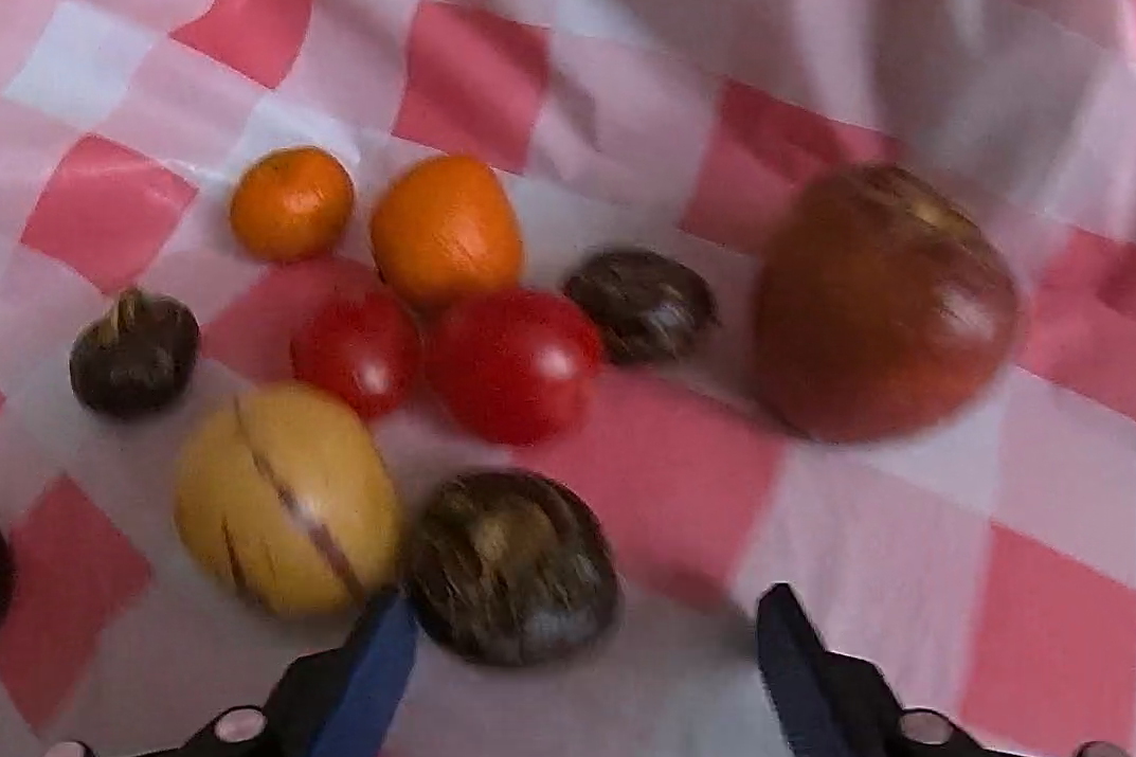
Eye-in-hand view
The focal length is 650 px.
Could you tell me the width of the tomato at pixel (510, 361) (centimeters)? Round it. 4cm
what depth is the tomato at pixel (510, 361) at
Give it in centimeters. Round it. 13cm
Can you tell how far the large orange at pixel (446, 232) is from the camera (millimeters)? 151mm
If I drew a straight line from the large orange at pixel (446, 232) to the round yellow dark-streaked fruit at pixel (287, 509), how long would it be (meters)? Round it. 0.08m
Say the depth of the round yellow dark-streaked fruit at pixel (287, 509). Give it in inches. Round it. 4in
